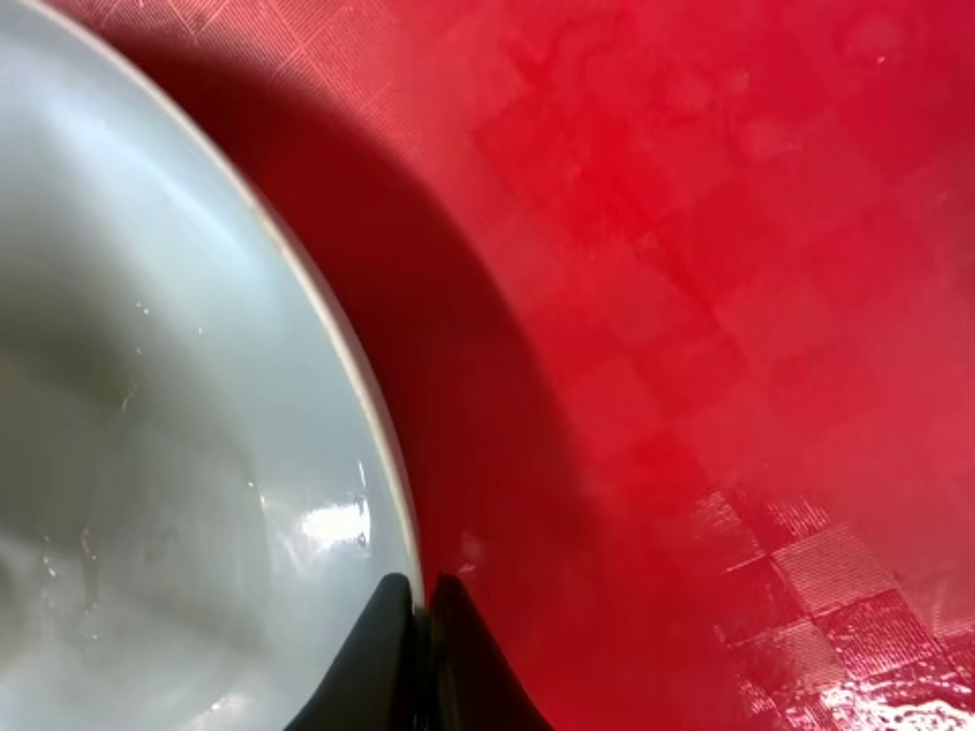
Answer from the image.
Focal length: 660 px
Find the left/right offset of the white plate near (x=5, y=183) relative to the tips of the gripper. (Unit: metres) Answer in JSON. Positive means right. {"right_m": -0.069}
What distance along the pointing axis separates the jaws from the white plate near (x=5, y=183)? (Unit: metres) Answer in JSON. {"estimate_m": 0.039}
